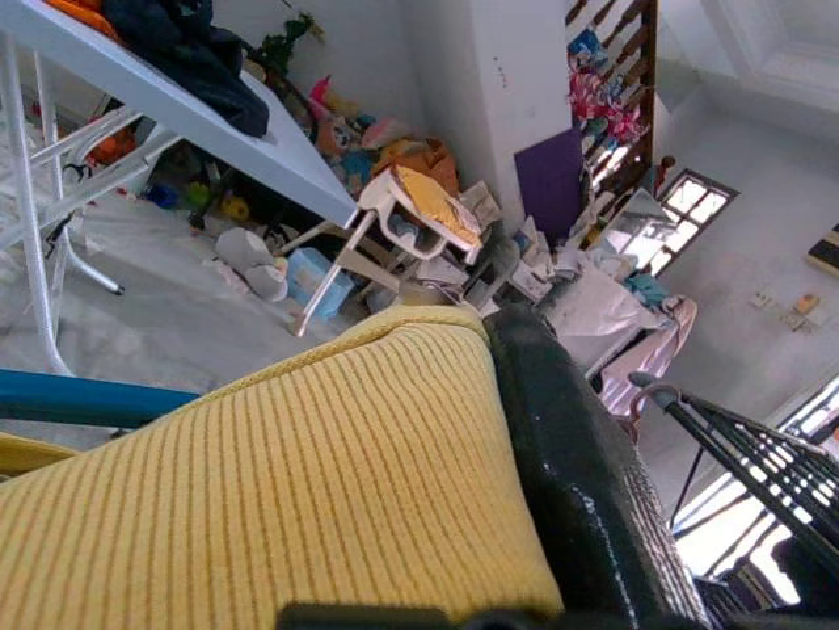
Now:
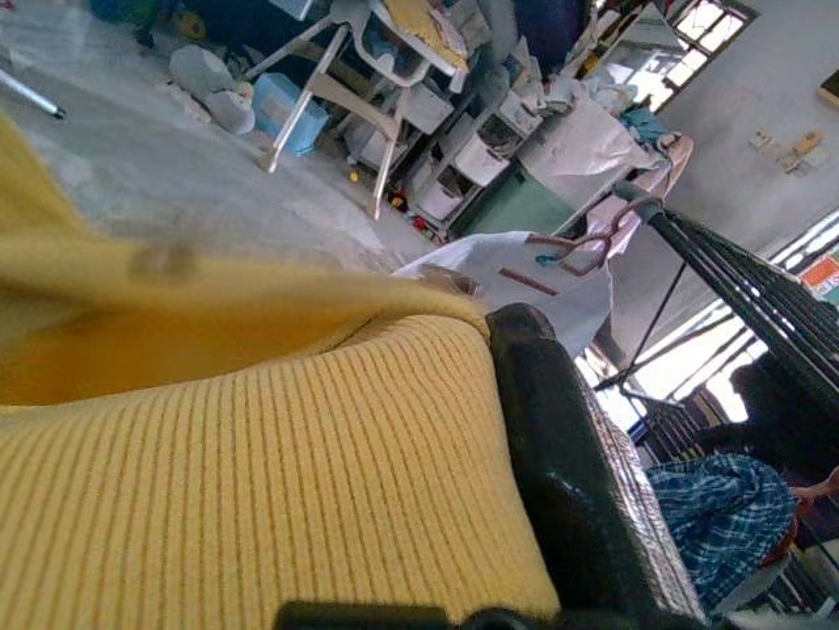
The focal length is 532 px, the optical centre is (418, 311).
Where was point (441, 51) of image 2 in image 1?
[457, 231]
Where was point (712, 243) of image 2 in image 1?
[727, 422]
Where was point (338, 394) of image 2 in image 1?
moved
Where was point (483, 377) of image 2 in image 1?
on the gripper
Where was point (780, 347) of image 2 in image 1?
[809, 529]
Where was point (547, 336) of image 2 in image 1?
on the gripper
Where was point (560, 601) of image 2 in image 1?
on the gripper
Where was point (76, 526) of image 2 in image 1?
on the gripper
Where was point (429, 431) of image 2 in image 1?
moved
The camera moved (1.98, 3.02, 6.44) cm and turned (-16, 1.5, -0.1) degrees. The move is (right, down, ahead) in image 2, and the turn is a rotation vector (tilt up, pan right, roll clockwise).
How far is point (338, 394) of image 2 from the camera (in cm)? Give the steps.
Match in image 1: it moved, so can't triangulate
Estimated depth ≈ 6.3 cm
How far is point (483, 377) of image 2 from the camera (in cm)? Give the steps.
Match in image 1: it moves with the camera, so can't triangulate
Estimated depth ≈ 6.8 cm
